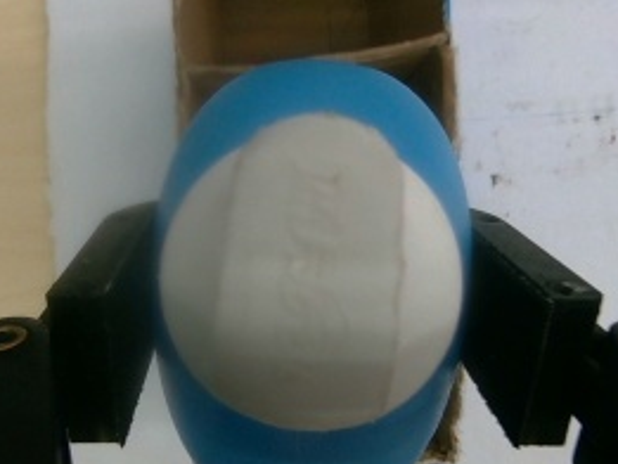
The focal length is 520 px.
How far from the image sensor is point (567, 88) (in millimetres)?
355

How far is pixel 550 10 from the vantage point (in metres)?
0.353

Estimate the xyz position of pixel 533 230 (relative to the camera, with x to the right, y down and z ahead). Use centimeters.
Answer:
(14.6, -0.1, 35.5)

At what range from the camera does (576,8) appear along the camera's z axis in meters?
0.354

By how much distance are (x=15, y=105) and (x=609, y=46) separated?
1.355ft

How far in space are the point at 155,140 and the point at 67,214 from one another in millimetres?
83

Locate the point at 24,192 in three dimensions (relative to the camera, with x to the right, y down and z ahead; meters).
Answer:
(-0.211, -0.029, 0.358)

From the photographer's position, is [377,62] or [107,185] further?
[107,185]

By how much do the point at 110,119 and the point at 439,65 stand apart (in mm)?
249

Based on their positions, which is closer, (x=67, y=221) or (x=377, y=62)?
(x=377, y=62)

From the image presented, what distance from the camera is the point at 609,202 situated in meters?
0.357

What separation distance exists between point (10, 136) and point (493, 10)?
35.1 centimetres

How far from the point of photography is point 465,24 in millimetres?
352

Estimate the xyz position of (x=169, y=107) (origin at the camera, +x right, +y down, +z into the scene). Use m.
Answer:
(-0.099, -0.087, 0.351)

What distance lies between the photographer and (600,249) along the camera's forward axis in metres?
0.357

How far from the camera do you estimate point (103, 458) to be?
35.1 cm

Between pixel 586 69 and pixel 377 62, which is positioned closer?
pixel 377 62

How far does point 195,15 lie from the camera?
21.7cm

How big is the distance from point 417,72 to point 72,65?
0.264 m

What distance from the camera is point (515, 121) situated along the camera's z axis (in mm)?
354

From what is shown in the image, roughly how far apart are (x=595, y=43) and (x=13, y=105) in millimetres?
406
